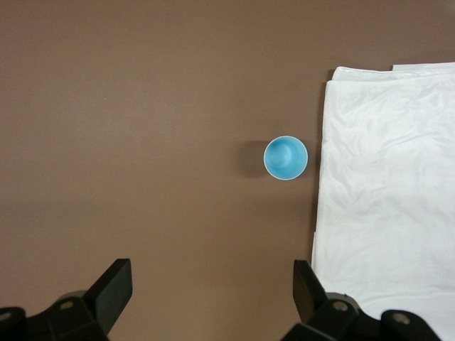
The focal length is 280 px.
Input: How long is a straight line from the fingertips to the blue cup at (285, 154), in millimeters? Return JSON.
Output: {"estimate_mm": 420}
